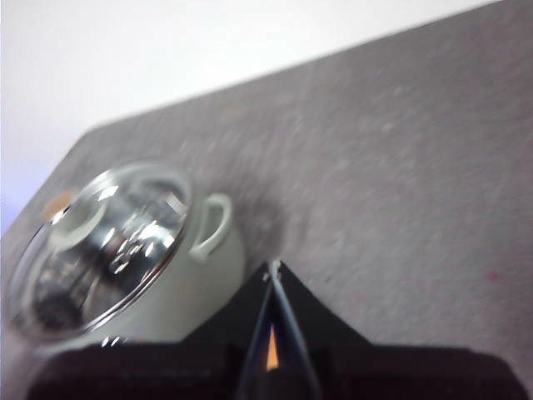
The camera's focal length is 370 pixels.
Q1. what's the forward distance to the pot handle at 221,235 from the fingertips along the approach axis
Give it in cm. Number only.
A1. 20.8

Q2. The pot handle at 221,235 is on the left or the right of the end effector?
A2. left

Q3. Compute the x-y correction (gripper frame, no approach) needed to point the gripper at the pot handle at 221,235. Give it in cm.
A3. left: 4.9, then down: 9.1

